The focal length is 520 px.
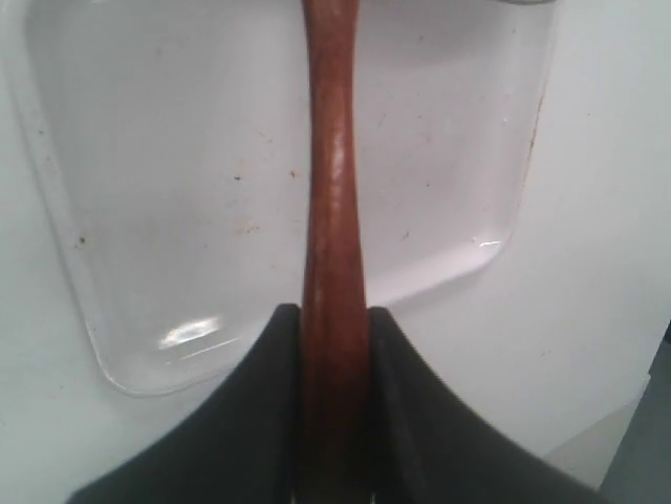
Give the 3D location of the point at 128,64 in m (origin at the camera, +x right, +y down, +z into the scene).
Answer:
(-0.076, -0.060, 0.193)

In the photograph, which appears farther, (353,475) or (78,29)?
(78,29)

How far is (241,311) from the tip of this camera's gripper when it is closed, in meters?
0.151

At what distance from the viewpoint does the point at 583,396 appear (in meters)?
0.532

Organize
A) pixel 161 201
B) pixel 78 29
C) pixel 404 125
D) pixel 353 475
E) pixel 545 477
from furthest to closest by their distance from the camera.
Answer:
pixel 404 125 → pixel 161 201 → pixel 78 29 → pixel 353 475 → pixel 545 477

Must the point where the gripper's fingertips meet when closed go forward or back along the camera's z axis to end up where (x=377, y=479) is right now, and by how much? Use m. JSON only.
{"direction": "back", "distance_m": 0.028}

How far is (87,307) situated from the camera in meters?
0.219

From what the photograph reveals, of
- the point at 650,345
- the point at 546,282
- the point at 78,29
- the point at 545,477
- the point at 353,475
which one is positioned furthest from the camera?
the point at 650,345

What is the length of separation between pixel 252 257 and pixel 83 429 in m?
0.110

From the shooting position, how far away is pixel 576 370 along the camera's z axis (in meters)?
0.500

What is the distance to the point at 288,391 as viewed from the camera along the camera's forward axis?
0.315ft

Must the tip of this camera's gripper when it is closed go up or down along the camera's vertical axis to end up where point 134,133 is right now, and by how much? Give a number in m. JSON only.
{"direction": "up", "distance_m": 0.068}

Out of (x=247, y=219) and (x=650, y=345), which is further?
(x=650, y=345)

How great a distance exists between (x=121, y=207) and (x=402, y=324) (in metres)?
0.196

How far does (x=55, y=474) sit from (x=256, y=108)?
19.2 cm

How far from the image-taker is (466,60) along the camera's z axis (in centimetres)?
27.9

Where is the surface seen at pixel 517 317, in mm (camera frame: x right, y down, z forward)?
(145, 71, 410)

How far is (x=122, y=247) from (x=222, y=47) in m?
0.092

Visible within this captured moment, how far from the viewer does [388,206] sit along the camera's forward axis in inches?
11.40

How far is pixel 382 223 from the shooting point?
11.50 inches

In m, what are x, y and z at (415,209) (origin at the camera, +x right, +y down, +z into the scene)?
(0.048, -0.011, 0.302)

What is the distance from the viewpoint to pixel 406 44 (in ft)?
0.836

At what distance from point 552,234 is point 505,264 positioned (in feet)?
0.159

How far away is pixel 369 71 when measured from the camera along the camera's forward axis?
0.249 meters

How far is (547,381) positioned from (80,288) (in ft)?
1.369

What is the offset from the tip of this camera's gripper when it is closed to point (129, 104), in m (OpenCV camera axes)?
(-0.077, -0.079, 0.078)

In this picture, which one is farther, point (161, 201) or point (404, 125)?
point (404, 125)
